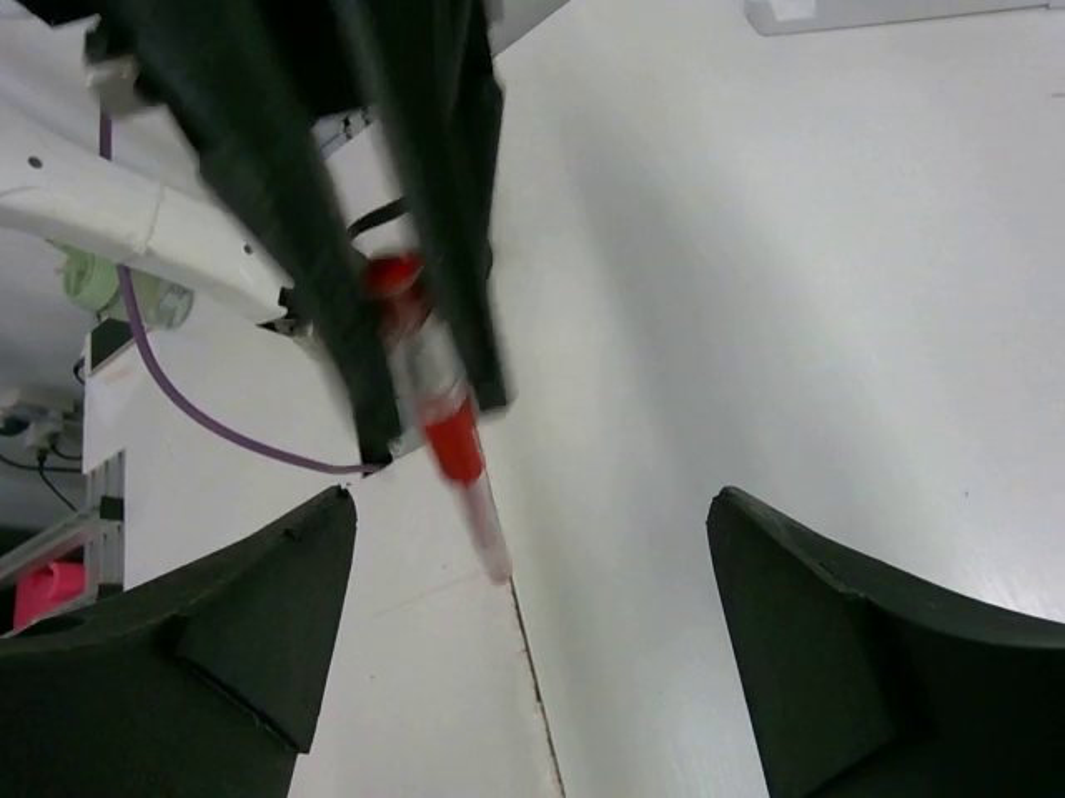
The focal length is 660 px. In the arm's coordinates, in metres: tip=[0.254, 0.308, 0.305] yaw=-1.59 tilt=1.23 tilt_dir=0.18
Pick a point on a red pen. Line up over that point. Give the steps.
Red pen: at (453, 431)
Where the gripper would land: (786, 580)
Offset right in the picture ≈ -0.011 m
Offset up in the picture ≈ 0.015 m
Picture right, in the arm's axes = (cos(yaw), sin(yaw)) = (cos(-1.59), sin(-1.59)) = (-0.019, -1.000)
Picture up, in the arm's axes = (-sin(yaw), cos(yaw)) = (1.000, -0.019)
Move = offset right × picture right + offset up × picture up = -0.011 × (-0.019, -1.000) + 0.015 × (1.000, -0.019) = (0.015, 0.011) m
Goal = tip + move = (0.254, 0.308) + (0.015, 0.011) = (0.269, 0.319) m
Distance to move = √(0.015² + 0.011²) = 0.019 m
Lined up already (within 0.02 m)? 0.019 < 0.02, so yes
